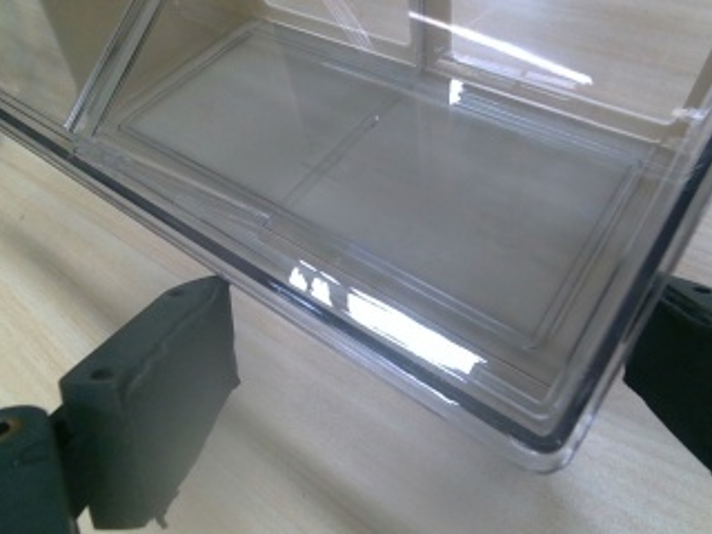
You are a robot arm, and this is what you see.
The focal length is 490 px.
How far does the surface at (x=466, y=470) lie from the point of view of this shot? No need to be exact. Tell me briefly.
Close to 14 cm.
The surface at (x=323, y=277) — depth? No need to be exact. Tell me briefly.
The camera is 19 cm from the surface at (x=323, y=277).
Can you tell how far the surface at (x=575, y=297) is from the camera? No need to be exact. Tell me briefly.
Estimated at 17 cm.
Could you work out the distance between the surface at (x=399, y=508) and the surface at (x=256, y=345)? No need to be exact. Tell me briefly.
Around 7 cm.
How far from the surface at (x=575, y=297) is the surface at (x=319, y=90)? No need to be exact. Tell me briefly.
17 cm or so.
